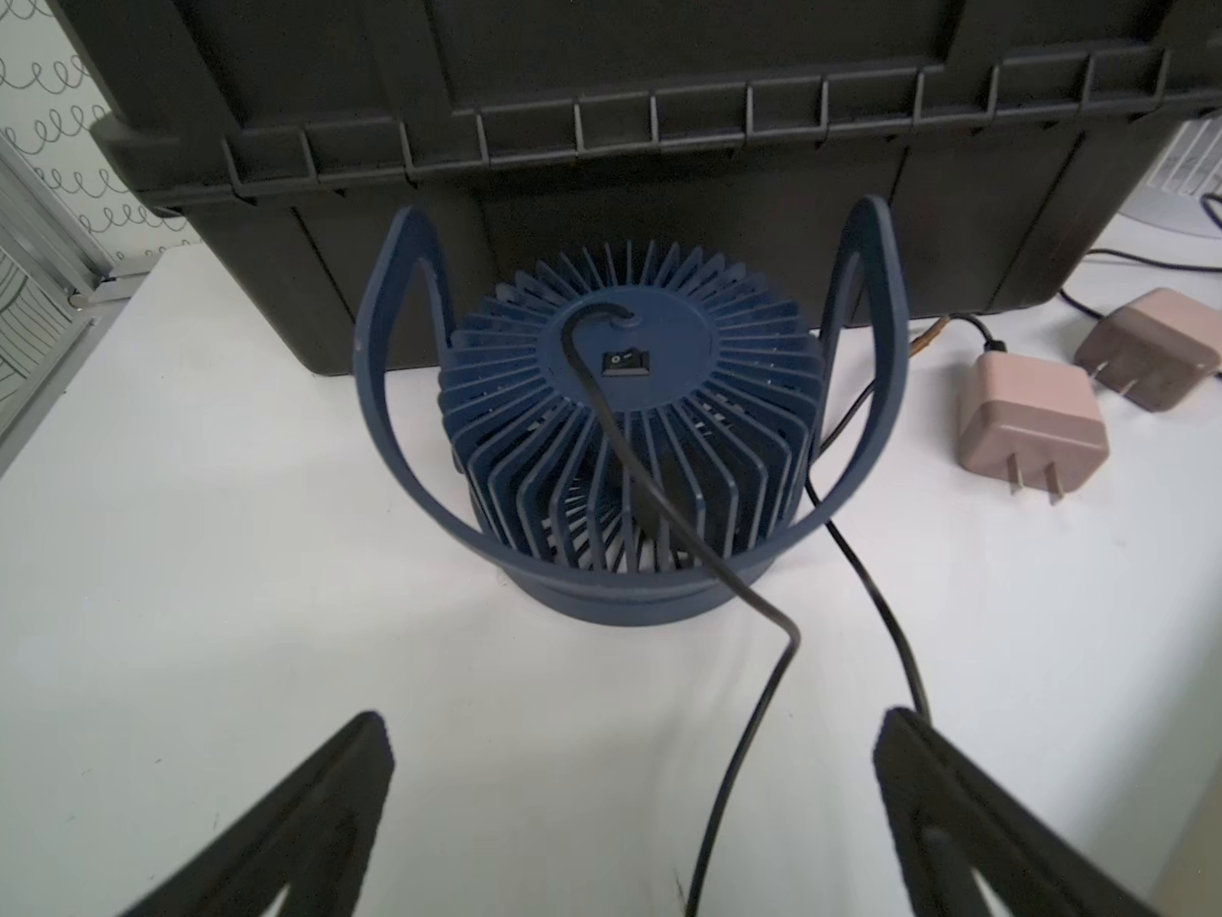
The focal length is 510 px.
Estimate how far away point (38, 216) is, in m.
0.322
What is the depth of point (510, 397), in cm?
14.8
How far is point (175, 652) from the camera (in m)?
0.175
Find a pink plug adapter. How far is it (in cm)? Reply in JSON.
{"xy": [1033, 434], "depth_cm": 18.4}
